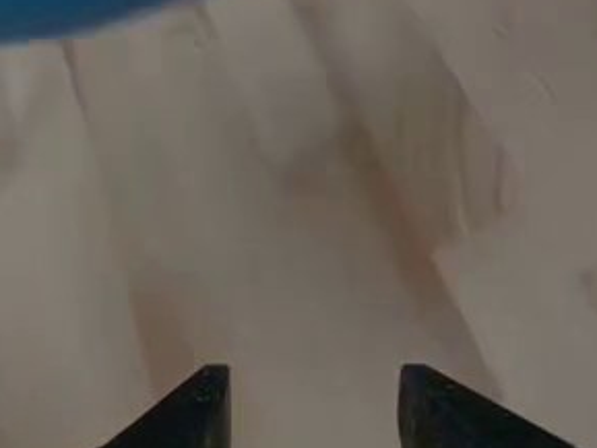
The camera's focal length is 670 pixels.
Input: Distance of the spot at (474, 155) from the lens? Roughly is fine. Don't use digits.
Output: Two hundred ninety-seven millimetres.
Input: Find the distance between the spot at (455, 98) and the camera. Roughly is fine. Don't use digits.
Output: Three hundred eleven millimetres.
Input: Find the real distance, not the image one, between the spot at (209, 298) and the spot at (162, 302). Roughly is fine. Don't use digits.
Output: Twenty-six millimetres.
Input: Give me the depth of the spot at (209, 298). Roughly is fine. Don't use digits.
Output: Three hundred seventeen millimetres.
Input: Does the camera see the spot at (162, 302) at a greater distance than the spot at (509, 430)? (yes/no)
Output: Yes.
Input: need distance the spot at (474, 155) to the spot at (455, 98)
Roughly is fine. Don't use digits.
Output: Thirty-one millimetres.
